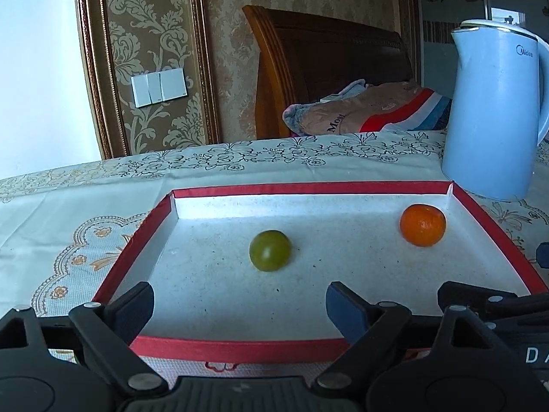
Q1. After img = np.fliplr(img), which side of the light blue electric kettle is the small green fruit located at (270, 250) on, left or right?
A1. right

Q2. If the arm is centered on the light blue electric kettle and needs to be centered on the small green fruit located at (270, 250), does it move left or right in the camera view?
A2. left

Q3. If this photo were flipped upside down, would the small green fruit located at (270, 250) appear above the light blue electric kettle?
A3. yes

